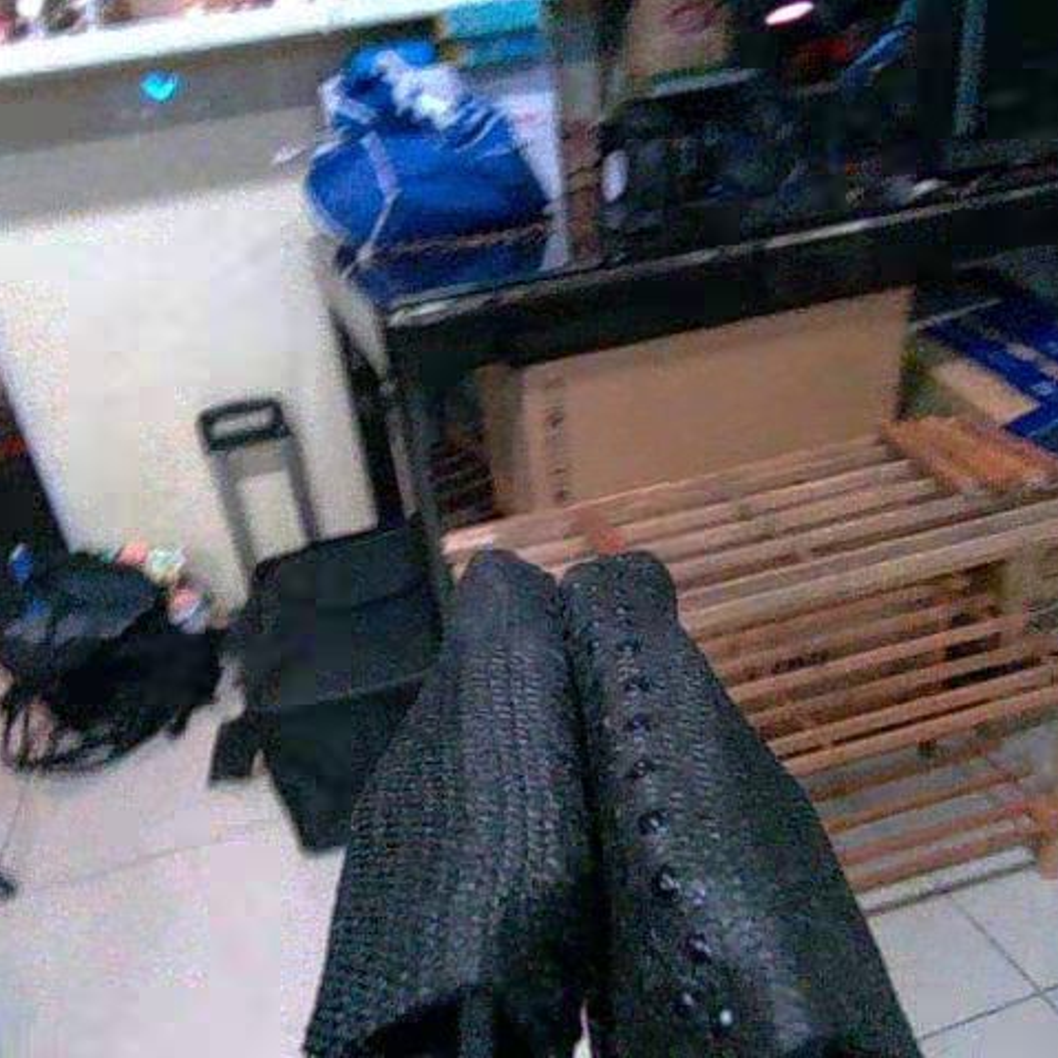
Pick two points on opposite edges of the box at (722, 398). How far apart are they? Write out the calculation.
Actual size ≈ 46.5 cm
Edges: (488, 443), (898, 365)
Apparent size = √((898 − 488)² + (443 − 365)²) = 417 px
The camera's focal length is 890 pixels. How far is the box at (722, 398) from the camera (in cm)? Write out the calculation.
Depth = focal length × actual size ÷ apparent size = 890 × 46.5 ÷ 417 = 99.2 cm
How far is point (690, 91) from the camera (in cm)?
105.6
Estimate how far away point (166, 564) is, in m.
1.38
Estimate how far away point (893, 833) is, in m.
0.95
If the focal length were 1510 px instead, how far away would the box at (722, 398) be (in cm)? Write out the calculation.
Depth = focal length × actual size ÷ apparent size = 1510 × 46.5 ÷ 417 = 168.4 cm
